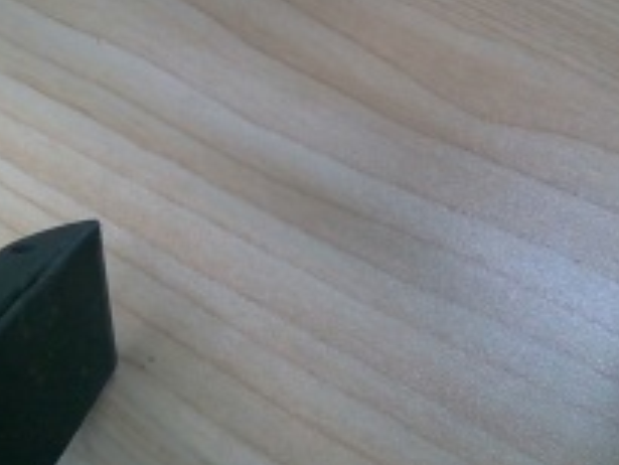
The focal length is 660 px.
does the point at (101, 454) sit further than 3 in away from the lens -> Yes.
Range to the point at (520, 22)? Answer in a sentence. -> The point at (520, 22) has a depth from the camera of 4.8 in.
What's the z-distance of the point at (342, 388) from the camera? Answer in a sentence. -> Judging by eye, the point at (342, 388) is 3.7 in from the camera.
